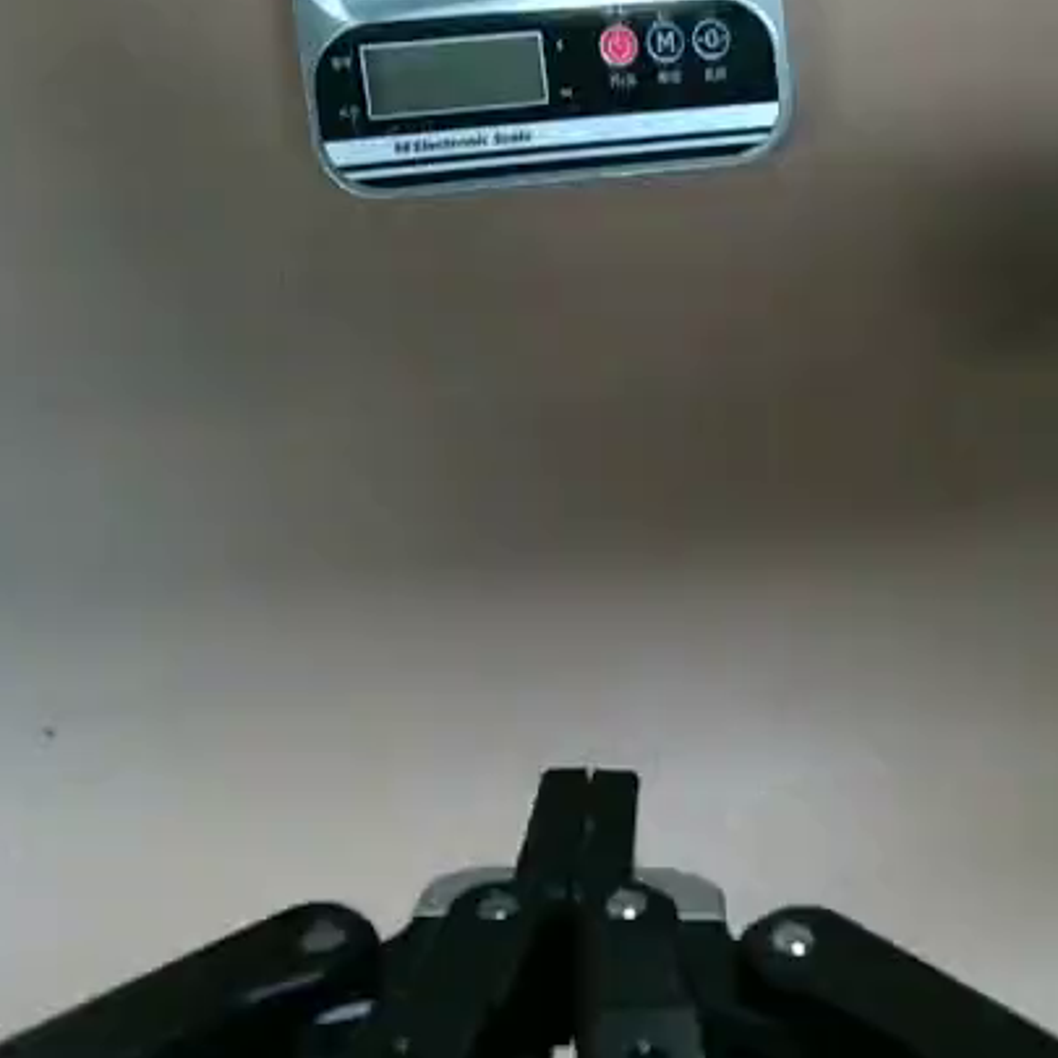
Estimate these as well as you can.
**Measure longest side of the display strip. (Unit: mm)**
54 millimeters.

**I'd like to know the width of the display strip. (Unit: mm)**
23 millimeters.

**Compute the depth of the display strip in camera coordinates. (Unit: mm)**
304 millimeters.

